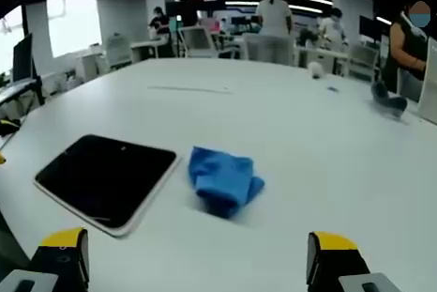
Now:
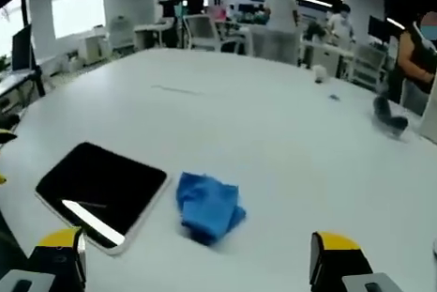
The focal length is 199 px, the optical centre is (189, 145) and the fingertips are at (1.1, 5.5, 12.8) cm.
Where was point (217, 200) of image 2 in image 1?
[231, 172]
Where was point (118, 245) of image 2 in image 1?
[124, 225]
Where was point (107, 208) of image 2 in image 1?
[112, 190]
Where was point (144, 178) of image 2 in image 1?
[153, 160]
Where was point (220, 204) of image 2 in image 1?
[236, 175]
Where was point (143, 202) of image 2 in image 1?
[151, 182]
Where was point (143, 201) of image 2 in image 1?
[152, 181]
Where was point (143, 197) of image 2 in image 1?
[151, 178]
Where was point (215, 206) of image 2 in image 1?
[231, 176]
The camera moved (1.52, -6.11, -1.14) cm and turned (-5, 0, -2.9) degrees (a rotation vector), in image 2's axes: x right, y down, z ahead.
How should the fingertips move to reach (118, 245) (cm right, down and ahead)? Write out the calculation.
Match in image 1: (124, 225)
Lens distortion: too large to triangulate
Depth ≈ 22.4 cm
Right of the camera ≈ -9.2 cm
Down from the camera ≈ 13.0 cm
Offset = (right, down, depth) − fingertips = (-9.2, 13.0, 22.4) − (1.1, 5.5, 12.8) = (-10.3, 7.5, 9.6) cm
Between the fingers? no
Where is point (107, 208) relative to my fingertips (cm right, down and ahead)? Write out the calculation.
Match in image 1: (112, 190)
Lens distortion: too large to triangulate
Depth ≈ 26.9 cm
Right of the camera ≈ -12.3 cm
Down from the camera ≈ 9.5 cm
Offset = (right, down, depth) − fingertips = (-12.3, 9.5, 26.9) − (1.1, 5.5, 12.8) = (-13.4, 4.0, 14.1) cm
Between the fingers? no
